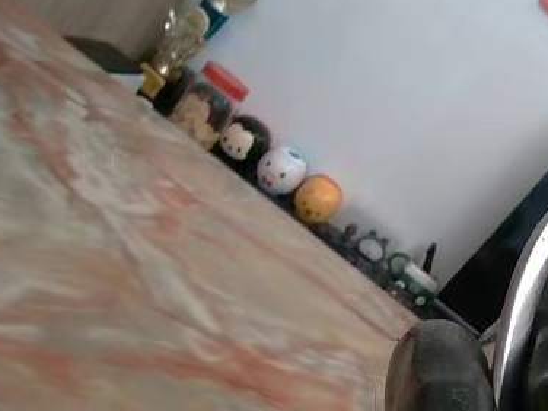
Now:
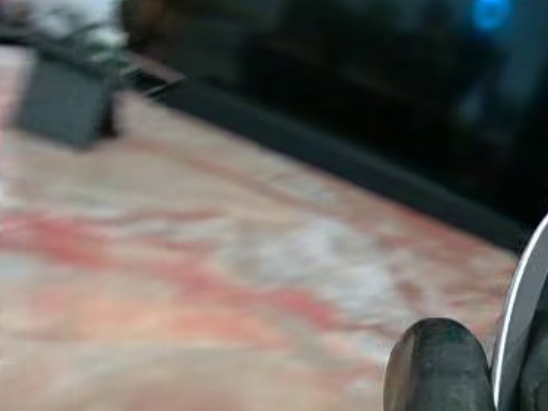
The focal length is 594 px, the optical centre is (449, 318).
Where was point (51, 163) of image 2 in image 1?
[225, 279]
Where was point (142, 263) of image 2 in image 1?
[313, 407]
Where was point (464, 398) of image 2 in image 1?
on the gripper
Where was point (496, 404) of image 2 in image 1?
on the gripper
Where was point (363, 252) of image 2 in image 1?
hidden
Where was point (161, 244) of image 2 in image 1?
[317, 384]
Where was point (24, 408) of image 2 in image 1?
out of view
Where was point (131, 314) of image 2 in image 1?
out of view
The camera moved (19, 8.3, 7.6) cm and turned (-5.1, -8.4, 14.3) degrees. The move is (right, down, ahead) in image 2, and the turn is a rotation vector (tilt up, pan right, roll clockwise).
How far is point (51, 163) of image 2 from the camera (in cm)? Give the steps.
Match in image 1: (225, 279)
Lens distortion: small
Corrected for the turn = (225, 279) rotated by (5.1, 8.4, -14.3) degrees = (309, 273)
Shift in x = 309 − 51 = 258 px
Pixels from centre = 309 − 449 = -140 px
Depth = (focal length × move right − pixels from centre × move ahead) ÷ shift = (594 × 19 − (-140) × 7.6) ÷ 258 = (11286 − (-1064)) ÷ 258 = 12350 ÷ 258 = 47.9 cm
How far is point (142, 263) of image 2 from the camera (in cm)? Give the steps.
Match in image 1: (313, 407)
Lens distortion: small
Corrected for the turn = (313, 407) rotated by (5.1, 8.4, -14.3) degrees = (421, 372)
Shift in x = 421 − 142 = 279 px
Pixels from centre = 421 − 449 = -28 px
Depth = (focal length × move right − pixels from centre × move ahead) ÷ shift = (594 × 19 − (-28) × 7.6) ÷ 279 = (11286 − (-212.8)) ÷ 279 = 11498.8 ÷ 279 = 41.2 cm
